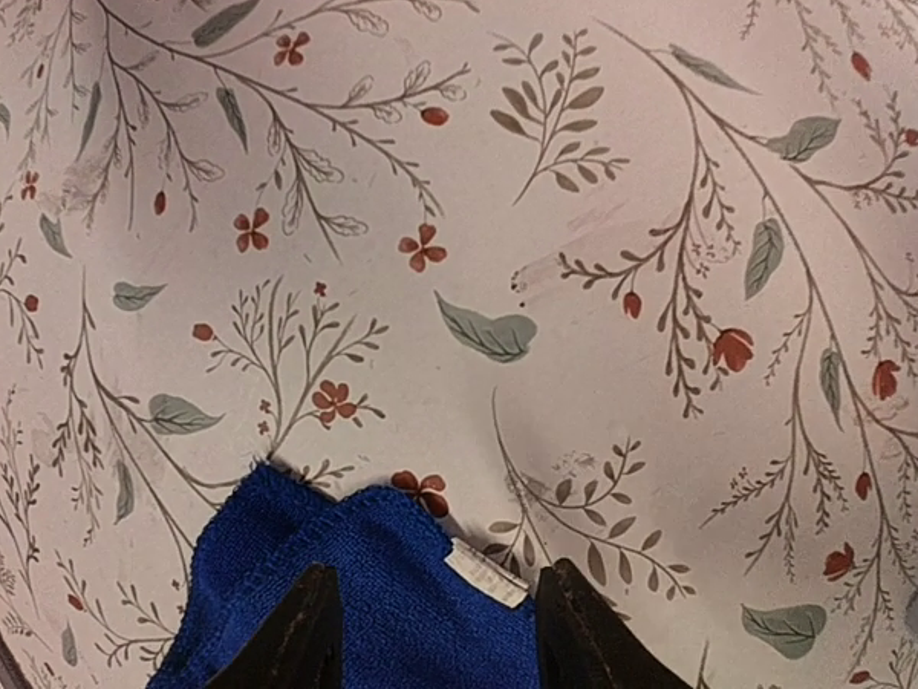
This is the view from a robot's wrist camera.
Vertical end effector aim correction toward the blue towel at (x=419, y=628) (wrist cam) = Down.
